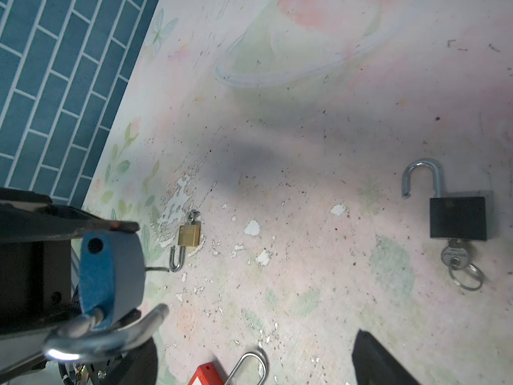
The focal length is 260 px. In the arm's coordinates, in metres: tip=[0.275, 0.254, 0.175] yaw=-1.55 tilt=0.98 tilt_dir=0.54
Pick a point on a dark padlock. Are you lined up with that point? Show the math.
Dark padlock: at (457, 213)
Spot straight below the gripper: (367, 317)
Gap right in the picture ≈ 0.074 m
Gap up in the picture ≈ 0.066 m
Picture right, in the arm's axes = (cos(yaw), sin(yaw)) = (cos(-1.55), sin(-1.55)) = (0.021, -1.000)
Picture up, in the arm's axes = (-sin(yaw), cos(yaw)) = (1.000, 0.021)
Move = gap right × picture right + gap up × picture up = 0.074 × (0.021, -1.000) + 0.066 × (1.000, 0.021) = (0.068, -0.073) m
New position = tip + move = (0.275, 0.254) + (0.068, -0.073) = (0.343, 0.181) m
Length of the move = √(0.068² + (-0.073)²) = 0.100 m
Lined up (within 0.02 m)? 0.100 ≥ 0.02, so no
